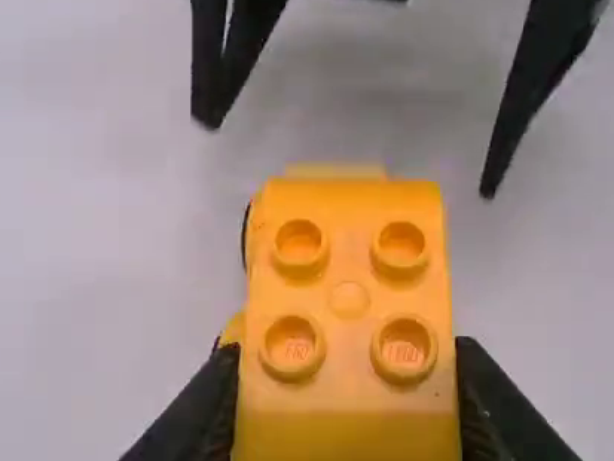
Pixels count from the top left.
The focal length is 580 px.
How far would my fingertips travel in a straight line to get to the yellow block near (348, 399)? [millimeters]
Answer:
My estimate: 13mm.
